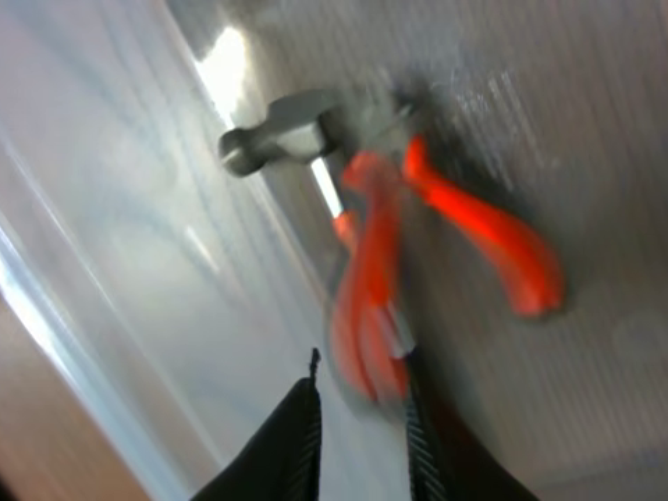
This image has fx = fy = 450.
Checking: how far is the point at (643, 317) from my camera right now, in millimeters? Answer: I'd estimate 164 mm.
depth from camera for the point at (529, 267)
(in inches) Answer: The camera is 6.4 in from the point at (529, 267).
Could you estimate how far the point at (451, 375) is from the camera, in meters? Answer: 0.189 m from the camera.
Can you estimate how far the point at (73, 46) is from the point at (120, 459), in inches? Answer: About 8.0 in.
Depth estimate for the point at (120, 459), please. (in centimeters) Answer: About 24.9 cm.
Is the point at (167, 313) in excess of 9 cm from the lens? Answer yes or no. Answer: Yes.
